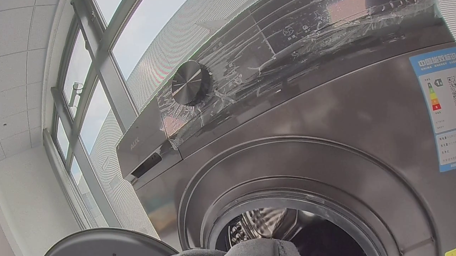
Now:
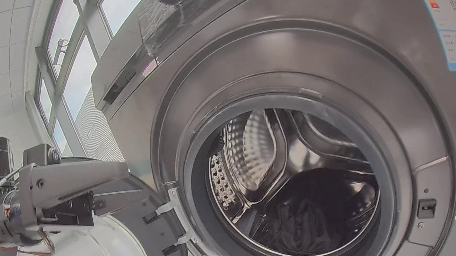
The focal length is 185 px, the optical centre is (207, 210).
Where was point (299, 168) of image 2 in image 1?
[310, 218]
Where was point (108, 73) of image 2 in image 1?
[133, 148]
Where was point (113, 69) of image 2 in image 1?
[138, 146]
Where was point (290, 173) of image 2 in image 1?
[302, 222]
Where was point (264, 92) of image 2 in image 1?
[277, 194]
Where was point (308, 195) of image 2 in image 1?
[319, 244]
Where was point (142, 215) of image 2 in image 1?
out of view
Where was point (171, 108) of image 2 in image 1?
[195, 193]
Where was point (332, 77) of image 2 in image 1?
[333, 183]
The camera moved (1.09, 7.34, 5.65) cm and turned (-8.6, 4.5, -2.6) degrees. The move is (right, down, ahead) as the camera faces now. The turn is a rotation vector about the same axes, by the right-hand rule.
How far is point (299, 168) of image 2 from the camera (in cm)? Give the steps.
Match in image 1: (310, 218)
Lens distortion: too large to triangulate
Depth by eye ≈ 44.8 cm
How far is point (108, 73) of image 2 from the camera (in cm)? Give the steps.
Match in image 1: (133, 148)
Lens distortion: too large to triangulate
Depth by eye ≈ 26.2 cm
